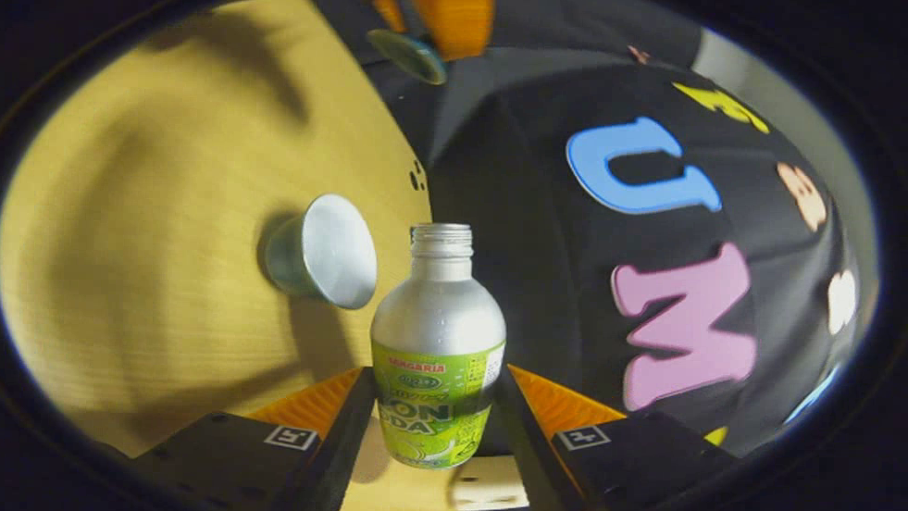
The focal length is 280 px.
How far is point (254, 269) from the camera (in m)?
0.141
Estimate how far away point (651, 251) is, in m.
0.438
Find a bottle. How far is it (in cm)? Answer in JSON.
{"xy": [440, 330], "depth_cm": 11.1}
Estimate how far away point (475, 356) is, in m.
0.112
